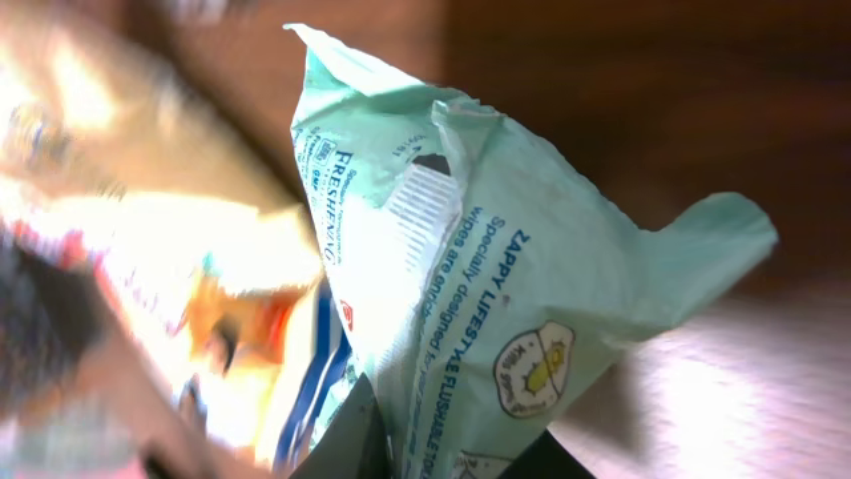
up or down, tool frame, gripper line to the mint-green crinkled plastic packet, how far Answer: up: 1.4 inches
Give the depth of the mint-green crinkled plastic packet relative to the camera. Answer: 2.8 inches
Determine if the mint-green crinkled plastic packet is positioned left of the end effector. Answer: no
